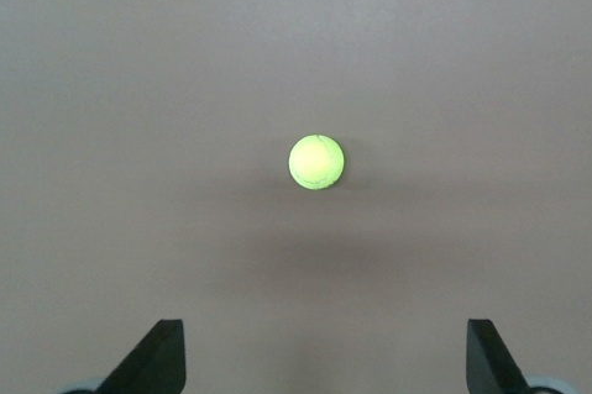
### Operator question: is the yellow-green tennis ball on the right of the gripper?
no

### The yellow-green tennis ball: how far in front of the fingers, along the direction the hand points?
40.1 cm ahead.

